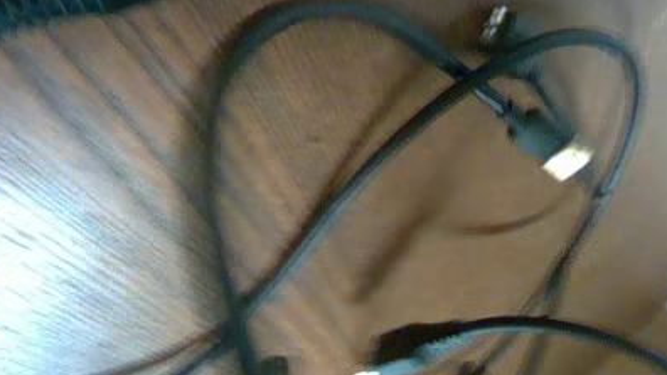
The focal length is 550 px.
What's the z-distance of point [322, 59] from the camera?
around 15.4 centimeters

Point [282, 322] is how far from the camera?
around 22.6 centimeters

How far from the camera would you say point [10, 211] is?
around 13.4 centimeters

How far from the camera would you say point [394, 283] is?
around 25.9 centimeters

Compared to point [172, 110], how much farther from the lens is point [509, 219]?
around 14.7 centimeters

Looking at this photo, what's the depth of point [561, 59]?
around 22.0 centimeters

